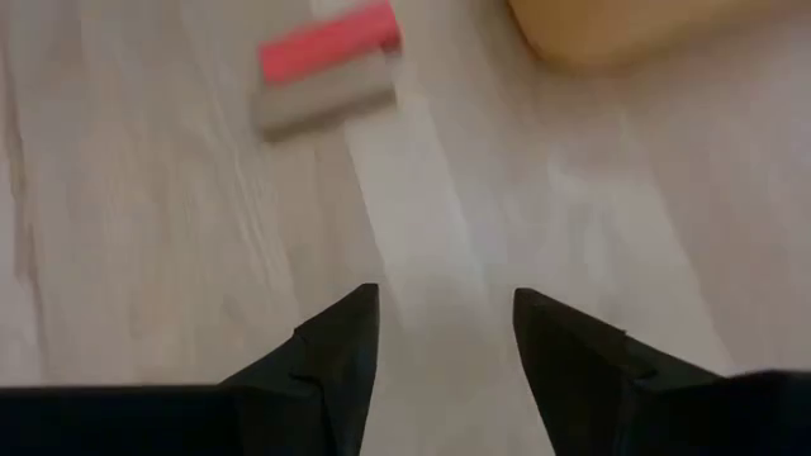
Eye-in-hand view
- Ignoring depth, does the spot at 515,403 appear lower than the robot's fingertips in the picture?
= yes
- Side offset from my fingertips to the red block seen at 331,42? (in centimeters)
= left 5.1
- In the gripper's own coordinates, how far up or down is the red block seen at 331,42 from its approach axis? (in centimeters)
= up 7.3
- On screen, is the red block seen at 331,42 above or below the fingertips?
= above
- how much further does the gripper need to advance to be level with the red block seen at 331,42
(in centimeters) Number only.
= 14.5
